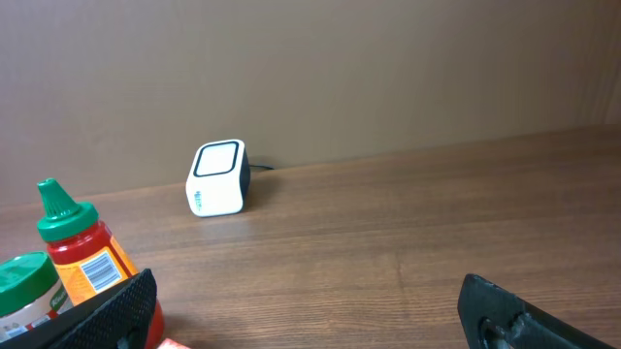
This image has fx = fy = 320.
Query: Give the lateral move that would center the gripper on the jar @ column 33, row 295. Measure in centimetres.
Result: Estimate: 25.5 centimetres to the left.
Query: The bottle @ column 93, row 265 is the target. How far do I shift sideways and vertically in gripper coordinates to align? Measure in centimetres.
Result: It's 17.5 centimetres to the left and 10.3 centimetres down in the gripper's frame.
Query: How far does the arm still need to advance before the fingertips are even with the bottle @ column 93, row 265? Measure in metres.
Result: Looks like 0.127 metres.
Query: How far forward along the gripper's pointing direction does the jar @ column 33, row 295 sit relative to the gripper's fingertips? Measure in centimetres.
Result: 14.3 centimetres more.
